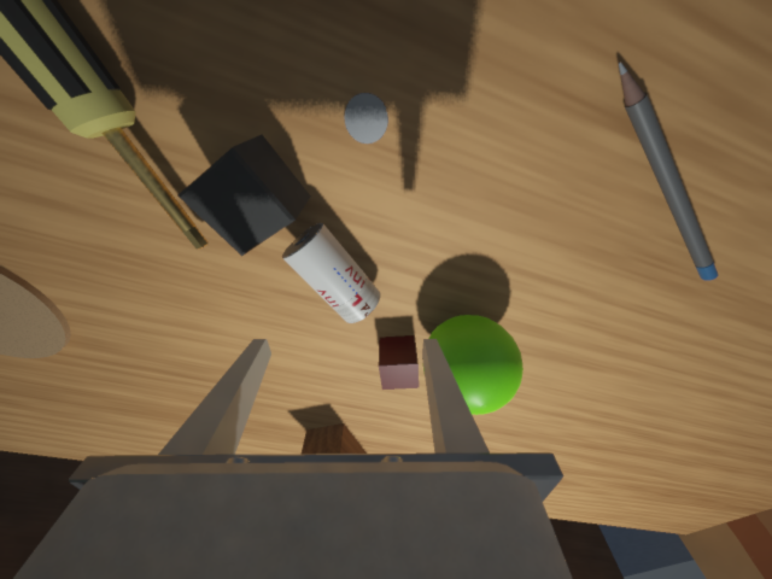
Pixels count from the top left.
Operator: Which of the pen and the ball sits nearer to my fingertips?
Robot: The ball.
Operator: Along the line the hand is pointing, how far ahead of the fingertips does the coin located at x=366, y=118 lie? I need it in inches. Roughly is fine.
Robot: Around 2 inches.
Operator: Estimate how far from the lens the spot at x=548, y=257 is. I need it in inches. Roughly is fine.
Robot: Around 6 inches.
